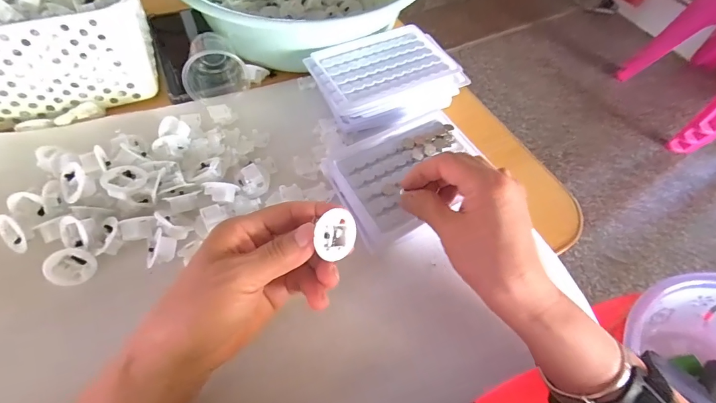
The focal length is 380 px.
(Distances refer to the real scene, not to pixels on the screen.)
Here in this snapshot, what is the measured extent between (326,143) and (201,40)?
189 mm

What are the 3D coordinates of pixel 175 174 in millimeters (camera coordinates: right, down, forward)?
(-159, -23, 333)

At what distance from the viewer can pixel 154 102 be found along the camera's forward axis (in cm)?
43.1

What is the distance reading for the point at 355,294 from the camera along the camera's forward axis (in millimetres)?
321

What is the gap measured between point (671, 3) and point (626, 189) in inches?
41.57

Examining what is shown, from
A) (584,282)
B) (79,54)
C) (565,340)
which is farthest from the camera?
(584,282)

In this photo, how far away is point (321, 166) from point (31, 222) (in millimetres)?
244

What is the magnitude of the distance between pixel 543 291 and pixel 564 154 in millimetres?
1317

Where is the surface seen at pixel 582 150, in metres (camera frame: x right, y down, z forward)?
(0.820, -0.188, 1.392)

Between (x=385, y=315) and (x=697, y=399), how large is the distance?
17.21 inches

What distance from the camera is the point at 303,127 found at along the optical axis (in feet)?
1.33

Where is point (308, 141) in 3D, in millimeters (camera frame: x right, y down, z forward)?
(-51, -62, 394)

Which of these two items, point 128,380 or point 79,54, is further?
point 79,54

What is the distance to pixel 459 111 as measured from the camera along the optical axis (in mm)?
467

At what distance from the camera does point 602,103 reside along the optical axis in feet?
4.66

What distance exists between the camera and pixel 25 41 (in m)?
0.33

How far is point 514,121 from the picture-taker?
1.42 m

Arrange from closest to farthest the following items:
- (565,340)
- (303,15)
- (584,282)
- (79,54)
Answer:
1. (565,340)
2. (79,54)
3. (303,15)
4. (584,282)

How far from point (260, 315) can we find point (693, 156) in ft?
5.85

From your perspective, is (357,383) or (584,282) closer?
(357,383)

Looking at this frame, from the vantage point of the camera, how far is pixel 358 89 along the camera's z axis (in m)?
0.37

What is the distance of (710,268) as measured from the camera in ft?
3.79

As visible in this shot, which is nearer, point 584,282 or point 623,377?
point 623,377
